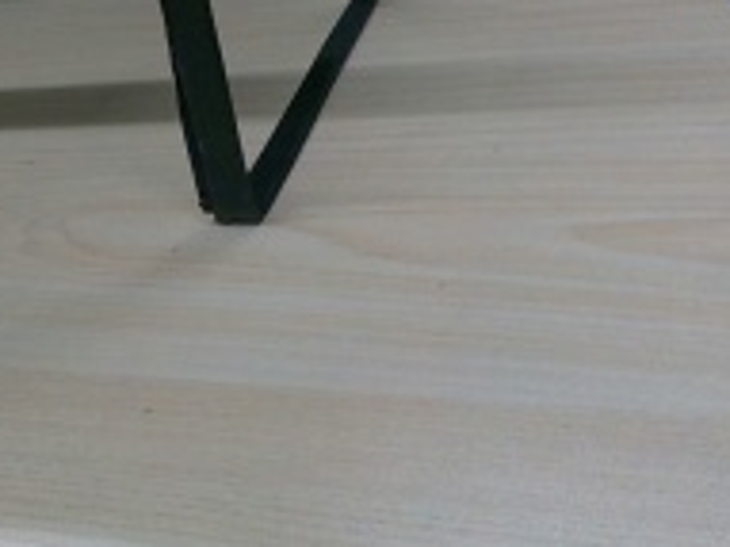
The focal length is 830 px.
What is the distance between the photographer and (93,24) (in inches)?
17.04

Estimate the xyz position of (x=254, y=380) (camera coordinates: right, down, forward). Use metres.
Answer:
(-0.026, 0.025, 0.192)

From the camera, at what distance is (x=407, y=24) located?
0.366 m

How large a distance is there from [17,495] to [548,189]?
0.163 m

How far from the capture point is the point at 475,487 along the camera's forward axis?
16.1 centimetres

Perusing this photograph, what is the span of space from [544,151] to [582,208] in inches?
1.32

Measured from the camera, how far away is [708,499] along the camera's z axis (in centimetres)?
15.4

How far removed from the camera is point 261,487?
0.542 feet

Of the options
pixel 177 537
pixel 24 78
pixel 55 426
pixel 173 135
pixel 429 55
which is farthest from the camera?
pixel 24 78

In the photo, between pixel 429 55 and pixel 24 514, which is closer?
pixel 24 514

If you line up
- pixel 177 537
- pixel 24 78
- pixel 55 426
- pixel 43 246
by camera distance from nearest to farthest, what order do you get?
pixel 177 537 → pixel 55 426 → pixel 43 246 → pixel 24 78

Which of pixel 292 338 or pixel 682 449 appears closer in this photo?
pixel 682 449

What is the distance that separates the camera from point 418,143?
0.277 metres

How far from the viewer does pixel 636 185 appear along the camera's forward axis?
9.51 inches

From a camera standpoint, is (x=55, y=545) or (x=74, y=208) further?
(x=74, y=208)

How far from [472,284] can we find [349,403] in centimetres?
4.9

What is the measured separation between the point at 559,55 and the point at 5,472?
243 millimetres

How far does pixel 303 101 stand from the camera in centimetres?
31.0

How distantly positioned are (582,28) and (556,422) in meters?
0.212

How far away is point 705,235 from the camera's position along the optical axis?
8.63 inches

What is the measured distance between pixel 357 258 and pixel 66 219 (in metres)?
0.103

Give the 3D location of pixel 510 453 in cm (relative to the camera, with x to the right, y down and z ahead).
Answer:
(2.8, 3.5, 16.7)

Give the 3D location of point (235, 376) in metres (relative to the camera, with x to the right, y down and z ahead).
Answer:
(-0.031, 0.024, 0.193)
